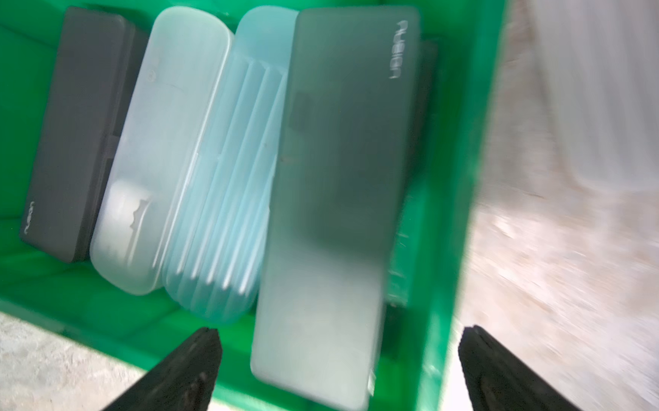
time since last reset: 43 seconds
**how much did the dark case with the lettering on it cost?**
i can't tell its price from a photo.

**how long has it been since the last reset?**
it's been 43 seconds since the last reset.

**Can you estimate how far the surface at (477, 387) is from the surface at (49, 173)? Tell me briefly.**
Going straight from the surface at (49, 173) to the surface at (477, 387) covers 32.6 cm.

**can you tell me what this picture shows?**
it's a slightly blurry view from above of some dark and clear plastic cases in a green bin, with another clear case outside it on a speckled surface.

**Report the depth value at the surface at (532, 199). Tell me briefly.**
In camera coordinates, the surface at (532, 199) has a depth of 16.9 cm.

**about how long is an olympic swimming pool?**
50 metres

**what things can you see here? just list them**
plastic cases, a green bin, two dark gripper tips

